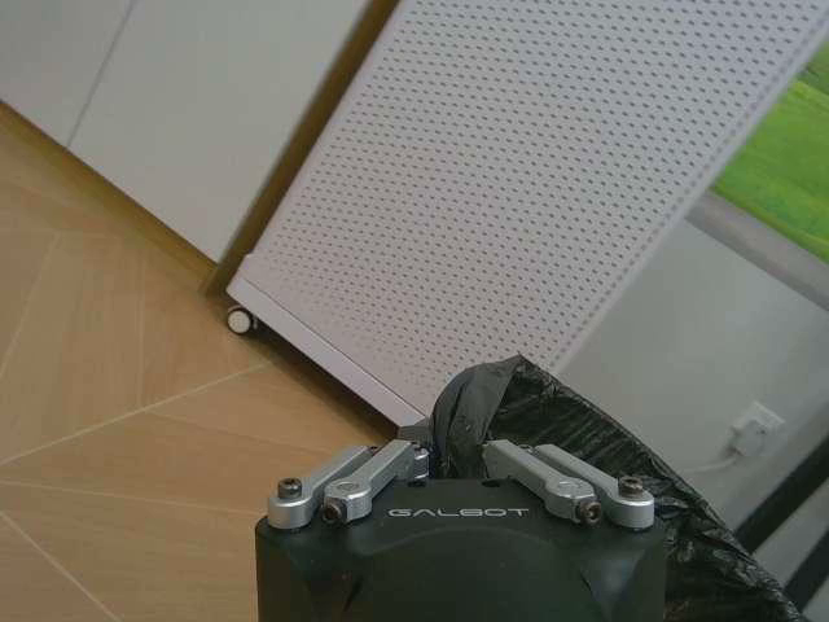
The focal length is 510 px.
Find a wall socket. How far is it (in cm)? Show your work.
Location: (758, 424)
Endpoints: (737, 450), (769, 409)
Size in the image = √((769 − 737)² + (450 − 409)²) = 52 px
True size ≈ 12.5 cm
Distance = focal length × true size ÷ size in the image = 510 × 12.5 ÷ 52 = 122.6 cm
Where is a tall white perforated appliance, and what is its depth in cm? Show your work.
Location: (513, 148)
Endpoints: (383, 32), (654, 247)
Size in the image = √((654 − 383)² + (247 − 32)²) = 346 px
True size ≈ 54.1 cm
Distance = focal length × true size ÷ size in the image = 510 × 54.1 ÷ 346 = 79.7 cm
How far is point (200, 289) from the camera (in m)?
0.995
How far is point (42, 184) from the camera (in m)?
0.981
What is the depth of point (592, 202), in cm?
76.6
